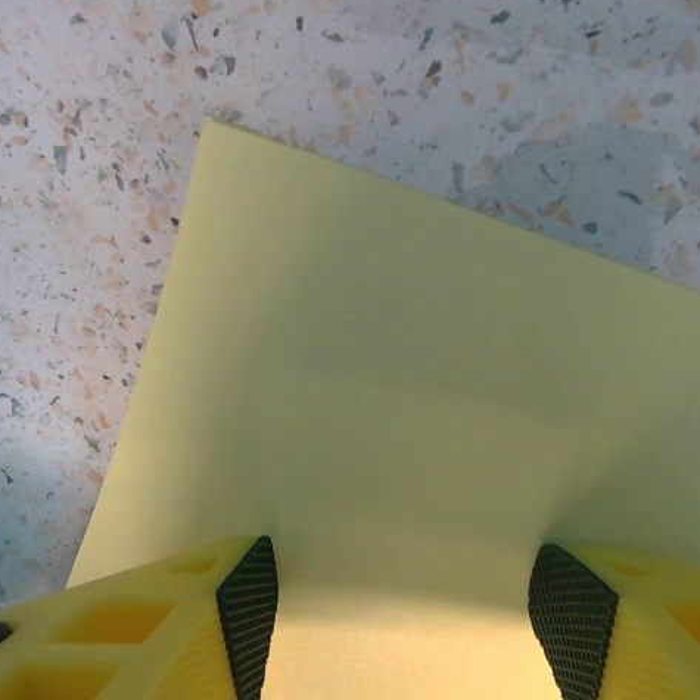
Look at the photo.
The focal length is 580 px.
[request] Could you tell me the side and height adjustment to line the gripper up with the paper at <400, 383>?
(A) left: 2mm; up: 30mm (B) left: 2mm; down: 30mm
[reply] (A) left: 2mm; up: 30mm
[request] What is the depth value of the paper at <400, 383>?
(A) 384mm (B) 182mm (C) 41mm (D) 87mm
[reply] (D) 87mm
